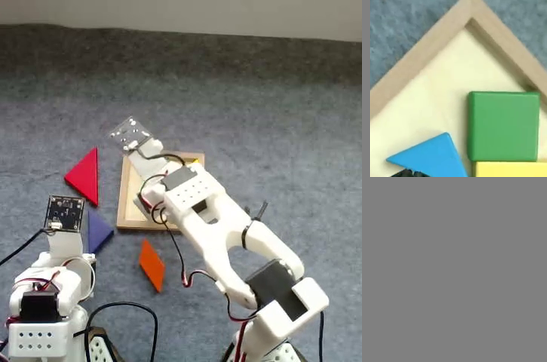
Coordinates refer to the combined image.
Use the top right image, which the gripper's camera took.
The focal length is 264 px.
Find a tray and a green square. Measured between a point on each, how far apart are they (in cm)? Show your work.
Tray: pixel (390, 84), depth ≈ 13.1 cm
Green square: pixel (504, 127), depth ≈ 13.4 cm
Gap across the image ≈ 6.1 cm
Depth gap = 13.4 − 13.1 = 0.3 cm
Total distance = √(gap across the image² + depth gap²) = √(6.1² + 0.3²) = 6.1 cm
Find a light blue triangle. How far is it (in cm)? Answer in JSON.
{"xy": [434, 159], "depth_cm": 13.5}
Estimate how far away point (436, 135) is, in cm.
14.1
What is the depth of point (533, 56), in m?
0.134
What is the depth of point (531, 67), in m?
0.135
